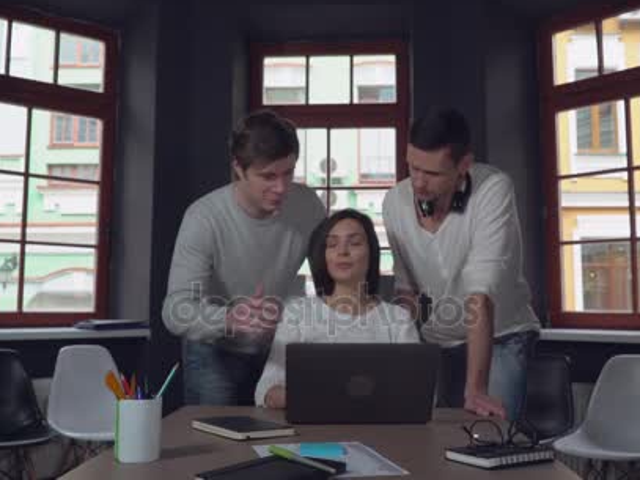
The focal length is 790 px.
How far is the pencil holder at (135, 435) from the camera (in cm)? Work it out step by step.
Edges: (139, 398), (139, 463)
True span ≈ 10.7 cm
Span in pixels = 463 - 398 = 65 px
Distance from the camera = focal length * true span / span in pixels = 790 * 10.7 / 65 = 130.0 cm
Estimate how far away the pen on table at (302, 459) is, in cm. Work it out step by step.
Edges: (268, 447), (337, 471)
True span ≈ 11.3 cm
Span in pixels = sqrt((337 - 268)^2 + (471 - 447)^2) = 73 px
Distance from the camera = focal length * true span / span in pixels = 790 * 11.3 / 73 = 122.3 cm
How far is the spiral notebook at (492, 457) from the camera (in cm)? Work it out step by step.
Edges: (444, 457), (554, 457)
True span ≈ 17.9 cm
Span in pixels = 554 - 444 = 110 px
Distance from the camera = focal length * true span / span in pixels = 790 * 17.9 / 110 = 128.6 cm
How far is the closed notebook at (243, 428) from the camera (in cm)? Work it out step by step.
Edges: (192, 428), (294, 428)
True span ≈ 19.9 cm
Span in pixels = 294 - 192 = 102 px
Distance from the camera = focal length * true span / span in pixels = 790 * 19.9 / 102 = 154.1 cm
